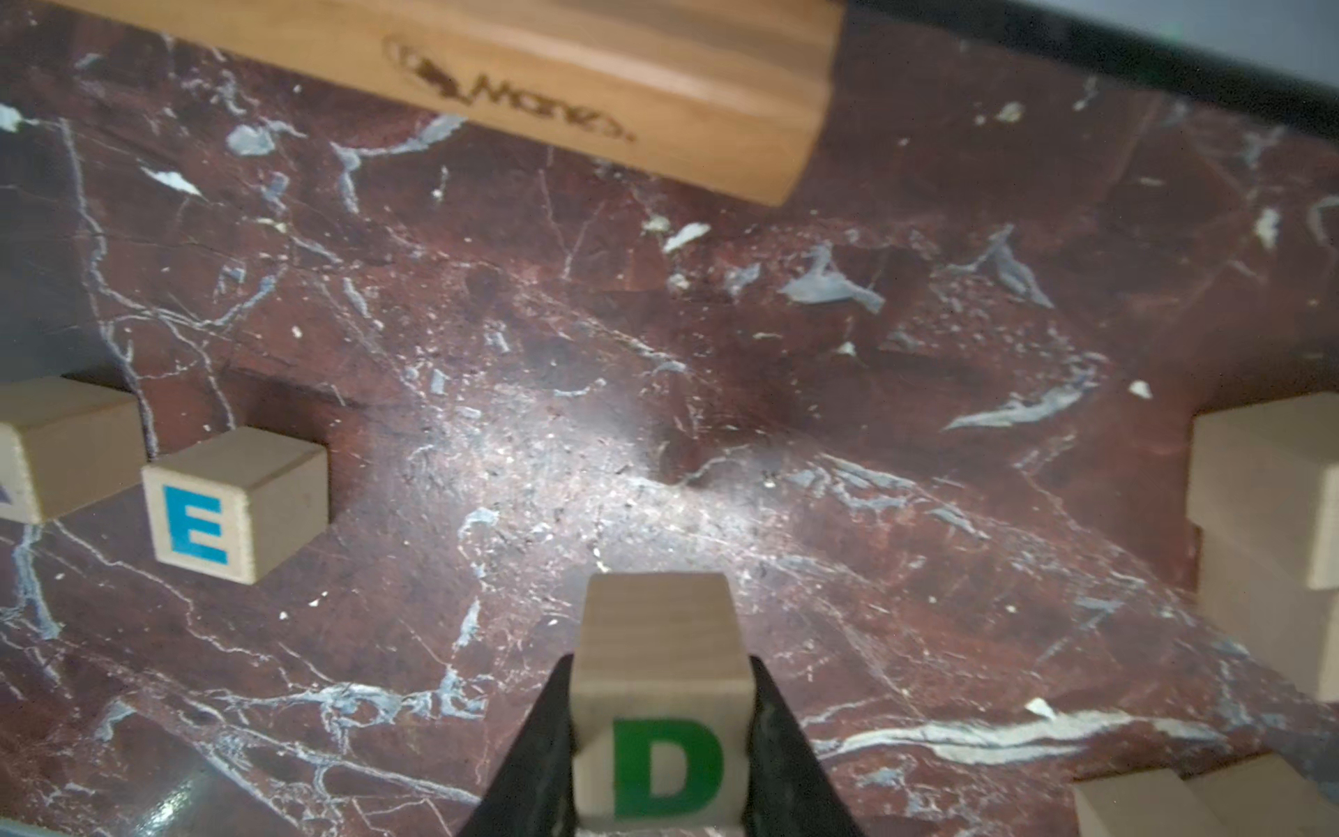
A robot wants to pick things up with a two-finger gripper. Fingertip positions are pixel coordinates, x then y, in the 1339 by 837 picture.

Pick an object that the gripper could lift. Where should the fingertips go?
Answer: [[183, 442], [355, 528]]

